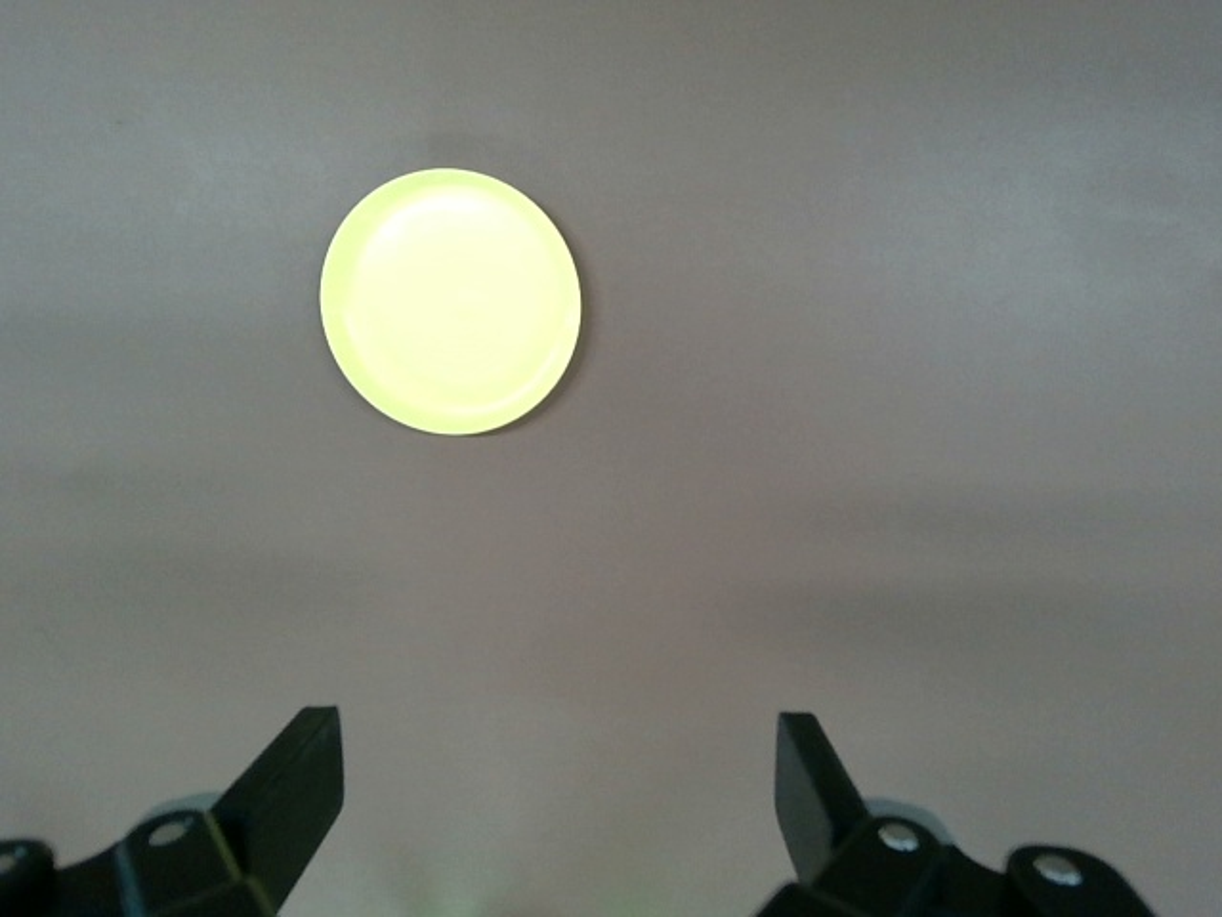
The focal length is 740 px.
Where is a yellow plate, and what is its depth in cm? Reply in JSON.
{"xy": [451, 295], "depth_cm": 53.2}
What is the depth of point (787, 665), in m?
0.590
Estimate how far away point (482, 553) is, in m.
0.575
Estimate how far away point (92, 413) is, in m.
0.556
